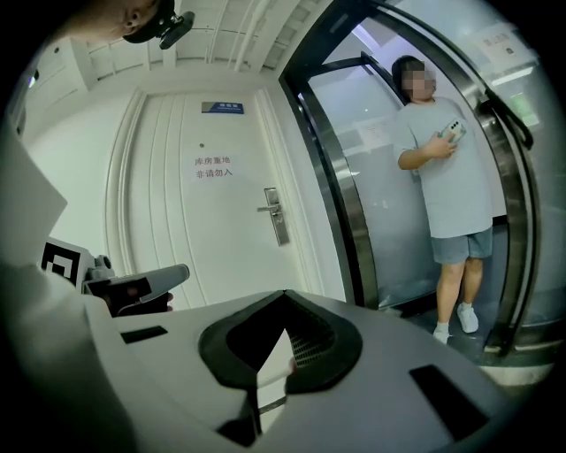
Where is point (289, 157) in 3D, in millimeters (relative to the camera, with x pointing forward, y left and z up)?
(786, -33, 437)

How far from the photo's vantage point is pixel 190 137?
0.563m

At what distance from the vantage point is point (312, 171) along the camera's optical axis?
877 mm

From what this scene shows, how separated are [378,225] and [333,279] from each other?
0.449m

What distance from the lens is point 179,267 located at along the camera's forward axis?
6.02 inches

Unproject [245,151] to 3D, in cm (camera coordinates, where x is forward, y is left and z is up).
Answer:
(70.7, 23.1, 43.8)

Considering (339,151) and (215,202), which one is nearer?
(215,202)

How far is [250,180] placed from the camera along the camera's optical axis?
70.1 cm

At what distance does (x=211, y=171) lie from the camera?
0.607 meters

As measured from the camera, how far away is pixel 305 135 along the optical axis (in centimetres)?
89.8

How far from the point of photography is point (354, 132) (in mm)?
676

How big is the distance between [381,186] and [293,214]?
21.29 inches

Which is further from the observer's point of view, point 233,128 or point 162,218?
point 233,128

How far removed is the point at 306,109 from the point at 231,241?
45.54 inches

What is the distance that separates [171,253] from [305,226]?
695 millimetres

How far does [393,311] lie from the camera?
65.6cm

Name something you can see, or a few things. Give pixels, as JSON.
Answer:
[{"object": "person", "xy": [447, 167]}]

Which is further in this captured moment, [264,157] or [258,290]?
[264,157]
